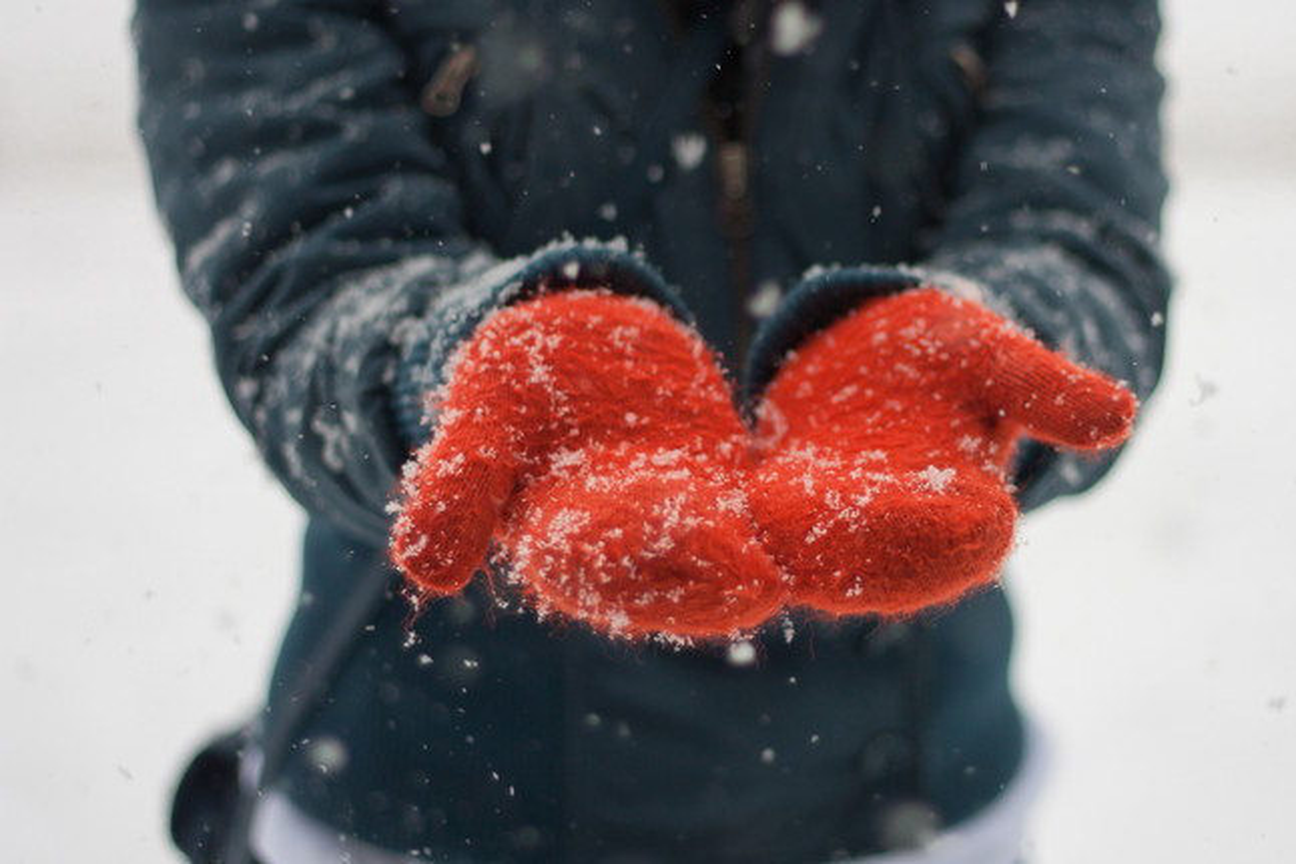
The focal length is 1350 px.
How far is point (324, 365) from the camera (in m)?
0.61
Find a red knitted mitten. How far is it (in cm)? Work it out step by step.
Location: (592, 472)
Opposite edges: (452, 375), (781, 604)
Apparent size = √((781 − 452)² + (604 − 375)²) = 401 px
Actual size ≈ 15.0 cm
Depth = focal length × actual size ÷ apparent size = 1350 × 15.0 ÷ 401 = 50.5 cm
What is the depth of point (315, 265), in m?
0.63
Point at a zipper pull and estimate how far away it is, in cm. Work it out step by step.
Location: (735, 187)
Opposite edges: (733, 141), (737, 237)
Apparent size = √((737 − 733)² + (237 − 141)²) = 96 px
Actual size ≈ 5.0 cm
Depth = focal length × actual size ÷ apparent size = 1350 × 5.0 ÷ 96 = 70.3 cm
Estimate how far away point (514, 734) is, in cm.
68.1
